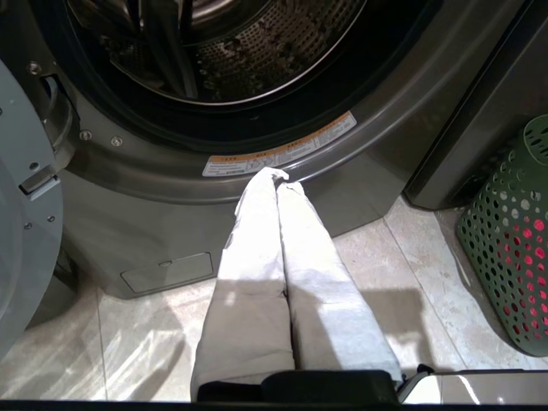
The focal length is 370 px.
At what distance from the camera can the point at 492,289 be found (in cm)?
80.5

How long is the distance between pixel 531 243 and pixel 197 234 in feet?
1.866

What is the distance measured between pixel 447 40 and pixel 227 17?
530 millimetres

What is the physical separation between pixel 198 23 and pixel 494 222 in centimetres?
76.3

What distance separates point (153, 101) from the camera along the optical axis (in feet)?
1.593

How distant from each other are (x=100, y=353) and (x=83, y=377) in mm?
50

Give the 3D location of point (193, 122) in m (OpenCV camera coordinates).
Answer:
(-0.114, -0.117, 0.518)

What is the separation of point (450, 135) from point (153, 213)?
570 mm

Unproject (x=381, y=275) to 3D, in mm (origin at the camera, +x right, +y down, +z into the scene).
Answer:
(233, 154, 851)

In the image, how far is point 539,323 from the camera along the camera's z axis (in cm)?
69.5

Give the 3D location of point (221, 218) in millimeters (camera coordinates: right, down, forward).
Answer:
(-88, 21, 607)

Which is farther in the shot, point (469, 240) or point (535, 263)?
point (469, 240)

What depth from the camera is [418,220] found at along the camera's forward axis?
3.069 ft

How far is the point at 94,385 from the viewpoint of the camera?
68.0 centimetres

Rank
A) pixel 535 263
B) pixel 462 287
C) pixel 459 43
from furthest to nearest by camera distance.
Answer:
pixel 462 287
pixel 535 263
pixel 459 43

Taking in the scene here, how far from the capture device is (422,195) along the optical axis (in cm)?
90.0

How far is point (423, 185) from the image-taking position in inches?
34.34

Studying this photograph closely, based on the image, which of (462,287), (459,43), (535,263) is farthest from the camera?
(462,287)

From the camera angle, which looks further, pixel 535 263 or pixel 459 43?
pixel 535 263

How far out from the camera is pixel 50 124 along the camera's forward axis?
1.076 ft

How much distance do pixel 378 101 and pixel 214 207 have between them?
29.3cm

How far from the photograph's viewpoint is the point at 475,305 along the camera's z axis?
83.1cm

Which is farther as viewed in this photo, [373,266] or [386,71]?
[373,266]
